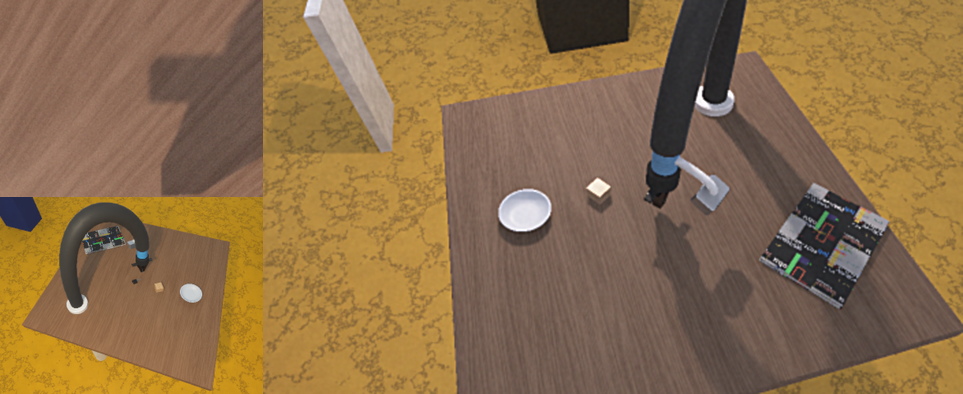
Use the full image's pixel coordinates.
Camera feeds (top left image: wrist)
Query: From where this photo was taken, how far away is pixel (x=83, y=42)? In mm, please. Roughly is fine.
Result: 95 mm.
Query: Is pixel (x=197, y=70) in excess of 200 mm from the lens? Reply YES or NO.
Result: NO.
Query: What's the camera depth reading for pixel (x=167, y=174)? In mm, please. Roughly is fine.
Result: 111 mm.
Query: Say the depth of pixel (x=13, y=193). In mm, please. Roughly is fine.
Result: 120 mm.
